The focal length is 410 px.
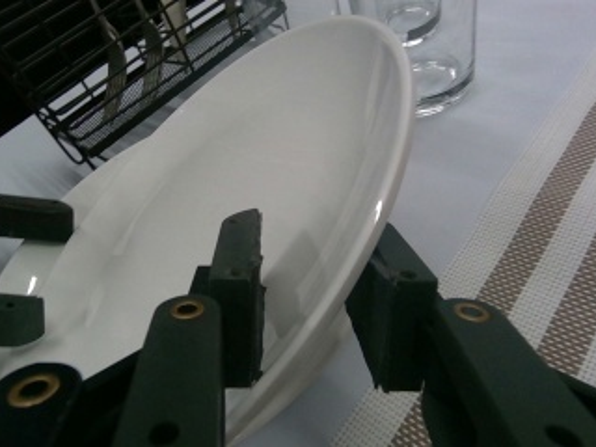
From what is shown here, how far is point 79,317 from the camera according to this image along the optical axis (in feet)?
0.62

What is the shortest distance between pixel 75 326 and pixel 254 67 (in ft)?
0.51

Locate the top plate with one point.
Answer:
(248, 196)

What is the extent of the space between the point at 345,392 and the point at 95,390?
99mm

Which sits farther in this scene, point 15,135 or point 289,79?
point 15,135

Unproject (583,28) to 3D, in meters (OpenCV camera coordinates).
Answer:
(0.160, -0.110, 0.239)

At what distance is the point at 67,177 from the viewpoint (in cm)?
30.9

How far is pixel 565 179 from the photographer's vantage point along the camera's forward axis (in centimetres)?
17.2

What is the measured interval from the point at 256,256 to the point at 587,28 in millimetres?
258

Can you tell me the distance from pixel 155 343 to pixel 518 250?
0.467 ft

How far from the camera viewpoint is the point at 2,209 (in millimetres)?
201

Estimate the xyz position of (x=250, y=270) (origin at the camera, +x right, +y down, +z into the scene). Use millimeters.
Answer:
(-9, 9, 77)

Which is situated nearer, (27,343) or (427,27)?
(27,343)

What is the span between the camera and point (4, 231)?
20.9 cm

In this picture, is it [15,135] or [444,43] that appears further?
[15,135]

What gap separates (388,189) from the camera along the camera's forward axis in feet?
0.27

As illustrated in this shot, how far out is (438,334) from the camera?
0.07m

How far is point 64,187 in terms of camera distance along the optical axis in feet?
0.98
